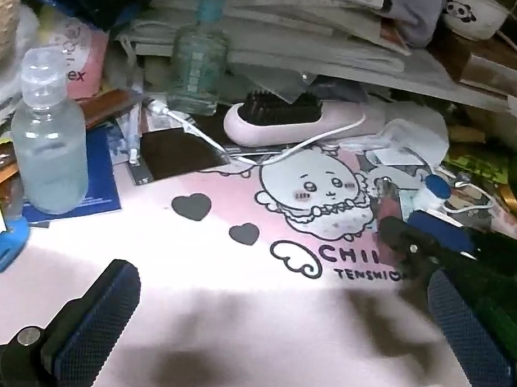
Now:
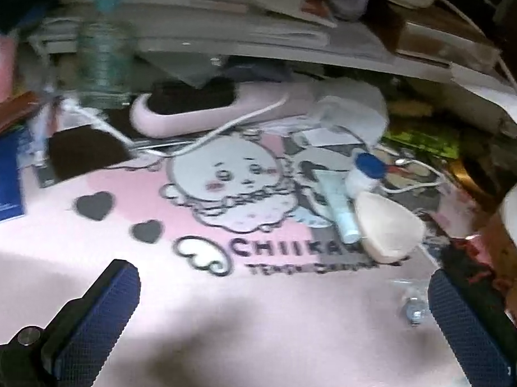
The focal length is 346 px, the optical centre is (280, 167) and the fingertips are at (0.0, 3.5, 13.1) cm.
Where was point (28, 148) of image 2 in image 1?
[119, 145]
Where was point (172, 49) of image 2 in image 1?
[264, 63]
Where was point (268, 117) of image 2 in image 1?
[345, 135]
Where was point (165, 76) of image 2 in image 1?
[258, 88]
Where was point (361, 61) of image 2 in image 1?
[431, 88]
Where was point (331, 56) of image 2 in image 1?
[405, 83]
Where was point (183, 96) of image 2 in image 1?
[275, 109]
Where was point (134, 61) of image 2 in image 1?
[224, 71]
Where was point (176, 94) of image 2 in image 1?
[270, 107]
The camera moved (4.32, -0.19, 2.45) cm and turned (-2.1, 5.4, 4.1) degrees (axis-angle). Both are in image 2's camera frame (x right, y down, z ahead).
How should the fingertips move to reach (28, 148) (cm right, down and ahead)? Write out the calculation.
In image 1: (119, 145)
Lens distortion: too large to triangulate
Estimated depth ≈ 21.5 cm
Right of the camera ≈ -19.5 cm
Down from the camera ≈ -1.4 cm
Offset = (right, down, depth) - fingertips = (-19.5, -1.4, 21.5) - (0.0, 3.5, 13.1) = (-19.5, -4.9, 8.4) cm
Would the fingertips close on that exact spot? no
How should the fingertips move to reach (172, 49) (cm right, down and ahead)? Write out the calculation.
In image 1: (264, 63)
Lens distortion: too large to triangulate
Estimated depth ≈ 28.8 cm
Right of the camera ≈ -9.7 cm
Down from the camera ≈ -10.6 cm
Offset = (right, down, depth) - fingertips = (-9.7, -10.6, 28.8) - (0.0, 3.5, 13.1) = (-9.7, -14.1, 15.7) cm
Would the fingertips close on that exact spot? no
